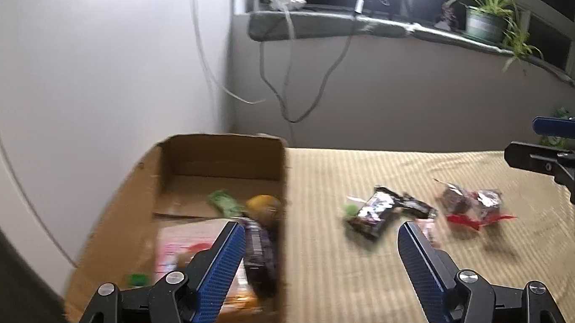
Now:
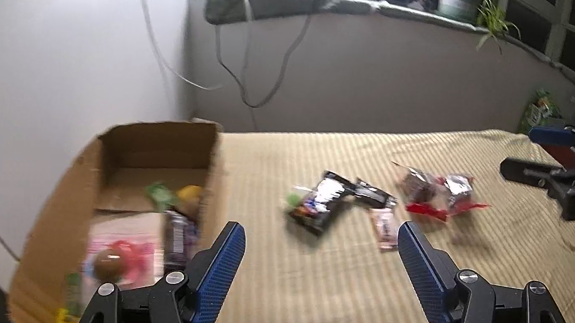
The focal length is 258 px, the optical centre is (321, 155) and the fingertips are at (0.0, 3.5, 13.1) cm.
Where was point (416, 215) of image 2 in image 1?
[454, 225]
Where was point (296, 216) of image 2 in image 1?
[354, 224]
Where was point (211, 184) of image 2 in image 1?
[287, 194]
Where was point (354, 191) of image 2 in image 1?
[402, 203]
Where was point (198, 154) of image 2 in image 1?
[260, 166]
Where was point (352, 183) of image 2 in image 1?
[399, 196]
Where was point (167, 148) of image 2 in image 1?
[229, 159]
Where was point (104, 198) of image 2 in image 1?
[162, 203]
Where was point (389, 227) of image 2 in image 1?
[432, 234]
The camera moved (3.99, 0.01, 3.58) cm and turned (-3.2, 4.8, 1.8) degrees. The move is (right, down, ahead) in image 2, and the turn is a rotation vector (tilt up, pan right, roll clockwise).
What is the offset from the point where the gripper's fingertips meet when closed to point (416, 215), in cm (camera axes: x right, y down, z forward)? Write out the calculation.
Match in image 1: (454, 225)
Lens distortion: too large to triangulate
Estimated depth: about 26.8 cm
Right of the camera: about 10.6 cm
Down from the camera: about 6.7 cm
Offset = (right, down, depth) - fingertips = (10.6, 6.7, 26.8) - (0.0, 3.5, 13.1) = (10.6, 3.2, 13.7) cm
If I closed now, would that point be between the fingertips? no
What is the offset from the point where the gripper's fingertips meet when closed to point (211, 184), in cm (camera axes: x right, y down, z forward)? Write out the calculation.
Match in image 1: (287, 194)
Lens distortion: too large to triangulate
Estimated depth: about 19.1 cm
Right of the camera: about -8.8 cm
Down from the camera: about 2.4 cm
Offset = (right, down, depth) - fingertips = (-8.8, 2.4, 19.1) - (0.0, 3.5, 13.1) = (-8.8, -1.1, 6.0) cm
If I closed now, would that point be between the fingertips? no
